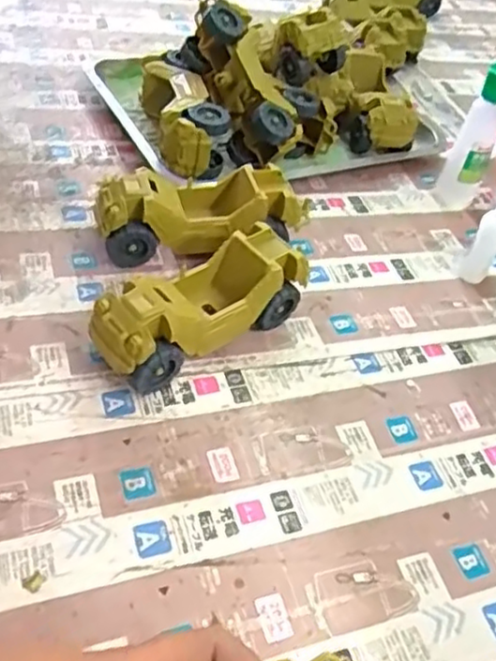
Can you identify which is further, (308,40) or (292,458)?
(308,40)

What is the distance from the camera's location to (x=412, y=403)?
0.495 metres

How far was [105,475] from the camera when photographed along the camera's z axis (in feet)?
1.349

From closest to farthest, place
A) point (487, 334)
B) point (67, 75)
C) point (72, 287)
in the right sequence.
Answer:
1. point (72, 287)
2. point (487, 334)
3. point (67, 75)

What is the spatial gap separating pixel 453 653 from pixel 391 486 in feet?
0.336

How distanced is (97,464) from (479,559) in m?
0.246

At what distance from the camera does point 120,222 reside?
1.657 feet

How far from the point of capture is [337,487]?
441mm

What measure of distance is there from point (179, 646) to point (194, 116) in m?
0.465

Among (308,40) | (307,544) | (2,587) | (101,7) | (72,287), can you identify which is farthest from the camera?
(101,7)

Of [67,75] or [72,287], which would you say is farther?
[67,75]

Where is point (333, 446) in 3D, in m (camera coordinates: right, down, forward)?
(0.058, 0.079, 0.459)

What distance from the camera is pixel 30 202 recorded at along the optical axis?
1.879 feet

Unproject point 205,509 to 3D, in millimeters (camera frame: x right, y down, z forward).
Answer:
(-26, 108, 410)

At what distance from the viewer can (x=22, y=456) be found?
0.409 m

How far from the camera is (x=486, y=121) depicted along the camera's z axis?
63.5 cm

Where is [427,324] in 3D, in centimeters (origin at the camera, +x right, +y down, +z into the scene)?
(14.8, -0.5, 55.8)

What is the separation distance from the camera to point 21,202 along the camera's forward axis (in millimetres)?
569

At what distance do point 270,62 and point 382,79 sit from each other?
0.140 meters

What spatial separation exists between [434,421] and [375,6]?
710 millimetres

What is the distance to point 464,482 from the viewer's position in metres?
0.465

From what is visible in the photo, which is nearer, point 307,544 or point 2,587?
point 2,587

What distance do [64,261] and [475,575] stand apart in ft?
1.206
